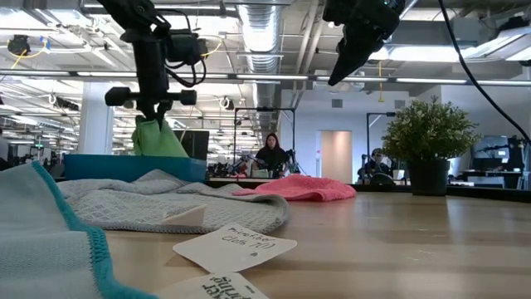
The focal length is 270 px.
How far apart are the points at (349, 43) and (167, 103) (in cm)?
39.9
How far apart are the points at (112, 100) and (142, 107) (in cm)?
5.7
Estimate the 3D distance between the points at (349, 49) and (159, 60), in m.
0.371
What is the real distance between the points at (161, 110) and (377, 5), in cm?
45.5
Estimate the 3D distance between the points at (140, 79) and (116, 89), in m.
0.066
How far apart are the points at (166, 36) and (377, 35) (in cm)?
41.6
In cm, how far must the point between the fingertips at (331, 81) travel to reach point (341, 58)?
4.6
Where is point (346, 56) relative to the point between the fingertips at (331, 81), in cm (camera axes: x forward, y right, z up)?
-3.9, 1.3, 2.8
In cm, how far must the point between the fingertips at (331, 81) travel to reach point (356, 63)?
5.2
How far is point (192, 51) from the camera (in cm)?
58.7
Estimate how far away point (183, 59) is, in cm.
59.1
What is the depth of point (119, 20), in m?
0.534
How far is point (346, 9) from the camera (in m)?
0.420
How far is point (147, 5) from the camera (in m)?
0.519
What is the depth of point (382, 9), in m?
0.349
